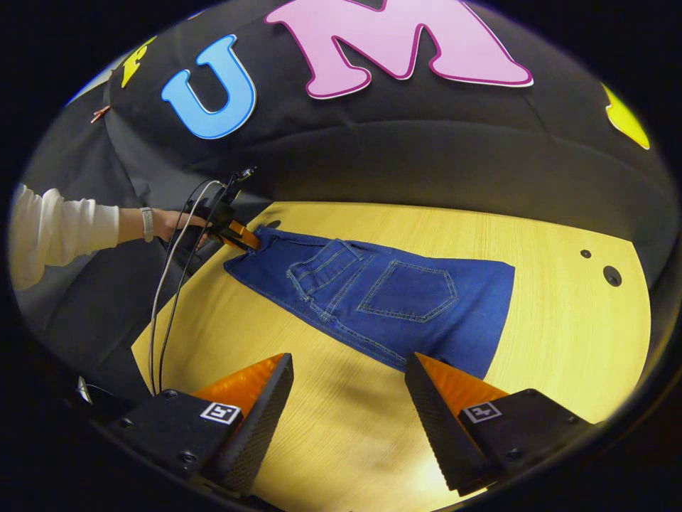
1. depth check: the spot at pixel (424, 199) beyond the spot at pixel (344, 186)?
no
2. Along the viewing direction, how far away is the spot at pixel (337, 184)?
528 mm
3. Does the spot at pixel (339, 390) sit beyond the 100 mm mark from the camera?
yes
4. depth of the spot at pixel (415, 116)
288 mm
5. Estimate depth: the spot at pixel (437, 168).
363 mm
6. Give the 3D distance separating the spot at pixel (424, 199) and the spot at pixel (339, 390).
437 mm
